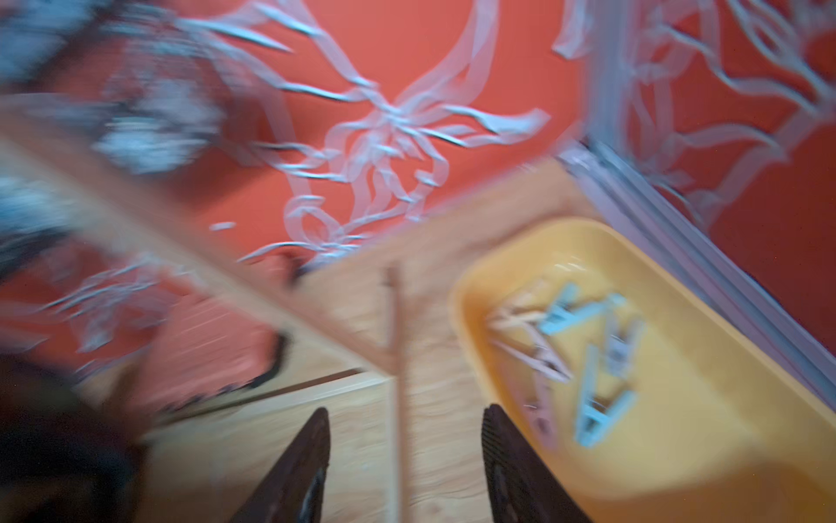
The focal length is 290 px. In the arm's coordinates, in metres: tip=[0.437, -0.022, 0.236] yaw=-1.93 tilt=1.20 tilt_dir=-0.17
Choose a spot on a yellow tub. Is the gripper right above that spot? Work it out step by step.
Yellow tub: pixel (678, 452)
Spot straight below the gripper: (518, 482)
Gap right in the image ≈ 0.119 m
Gap up in the image ≈ 0.015 m
Image right, in the arm's axes = (cos(yaw), sin(yaw)) = (cos(-1.93), sin(-1.93)) = (-0.352, -0.936)
Image up, in the arm's axes = (-sin(yaw), cos(yaw)) = (0.936, -0.352)
Move = gap right × image right + gap up × image up = 0.119 × (-0.352, -0.936) + 0.015 × (0.936, -0.352) = (-0.028, -0.117) m
New position = tip + move = (0.437, -0.022) + (-0.028, -0.117) = (0.409, -0.139) m
Length of the move = √((-0.028)² + (-0.117)²) = 0.120 m
Lined up (within 0.02 m)? 0.120 ≥ 0.02, so no
